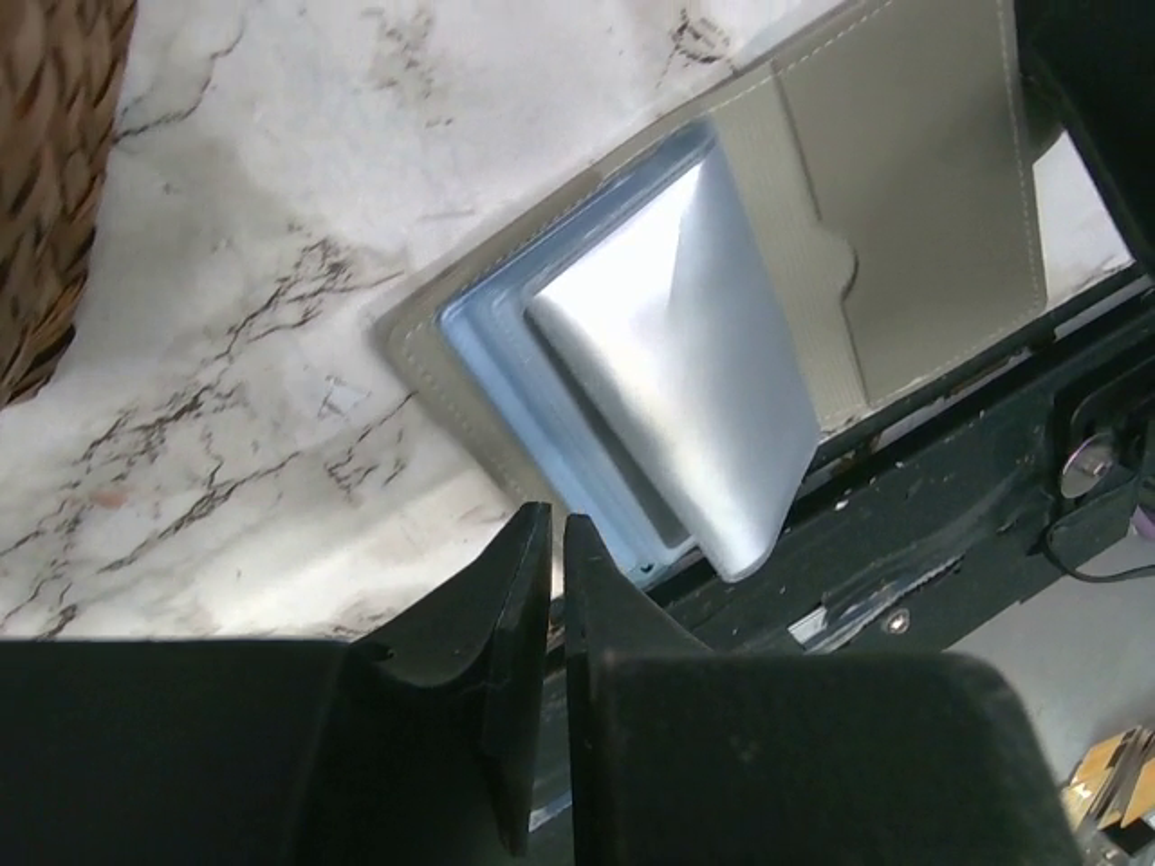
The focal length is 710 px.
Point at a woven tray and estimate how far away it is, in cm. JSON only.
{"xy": [62, 46], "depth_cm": 7.6}
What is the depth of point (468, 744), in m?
0.06
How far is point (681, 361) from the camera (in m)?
0.16
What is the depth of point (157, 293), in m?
0.13
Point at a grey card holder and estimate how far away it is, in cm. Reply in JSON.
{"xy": [868, 145], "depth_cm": 17.6}
